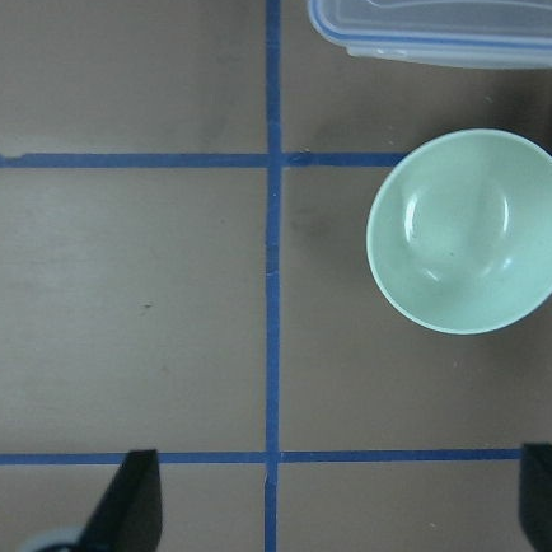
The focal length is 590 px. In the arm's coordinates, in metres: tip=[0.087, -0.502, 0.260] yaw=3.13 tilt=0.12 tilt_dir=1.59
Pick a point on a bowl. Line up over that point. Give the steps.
Bowl: at (472, 228)
Spot straight below the gripper: (308, 245)
Error right in the picture ≈ 0.120 m
Error up in the picture ≈ 0.012 m
Picture right, in the arm's axes = (cos(yaw), sin(yaw)) = (cos(3.13), sin(3.13)) = (-1.000, 0.012)
Picture up, in the arm's axes = (-sin(yaw), cos(yaw)) = (-0.012, -1.000)
Move = error right × picture right + error up × picture up = 0.120 × (-1.000, 0.012) + 0.012 × (-0.012, -1.000) = (-0.120, -0.011) m
Goal = tip + move = (0.087, -0.502) + (-0.120, -0.011) = (-0.033, -0.513) m
Distance to move = √((-0.120)² + (-0.011)²) = 0.121 m
Lined up before moving (within 0.02 m)? 0.121 ≥ 0.02, so no
